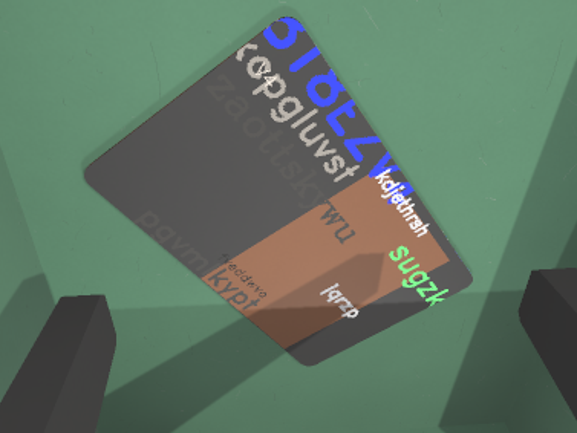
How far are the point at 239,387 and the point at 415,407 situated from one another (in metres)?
0.060

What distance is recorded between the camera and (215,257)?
0.383 feet

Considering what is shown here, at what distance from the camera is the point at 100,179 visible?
10.1cm

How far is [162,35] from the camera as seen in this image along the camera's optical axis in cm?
8.6

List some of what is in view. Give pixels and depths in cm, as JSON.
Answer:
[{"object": "tray", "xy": [446, 60], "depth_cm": 9.4}, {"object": "card", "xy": [283, 199], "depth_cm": 10.9}]

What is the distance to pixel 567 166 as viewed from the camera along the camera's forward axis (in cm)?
11.2

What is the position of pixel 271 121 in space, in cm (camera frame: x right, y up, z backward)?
(-0.3, 1.9, -9.7)

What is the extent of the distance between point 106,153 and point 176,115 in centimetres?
1.7

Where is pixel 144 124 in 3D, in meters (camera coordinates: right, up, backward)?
(-0.028, 0.018, -0.095)

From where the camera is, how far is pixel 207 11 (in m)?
0.084

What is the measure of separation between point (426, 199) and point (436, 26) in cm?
3.9

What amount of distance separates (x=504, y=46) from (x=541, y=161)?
0.100 feet

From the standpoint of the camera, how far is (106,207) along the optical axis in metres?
0.106

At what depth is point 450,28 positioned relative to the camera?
0.298 feet

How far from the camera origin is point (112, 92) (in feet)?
0.298
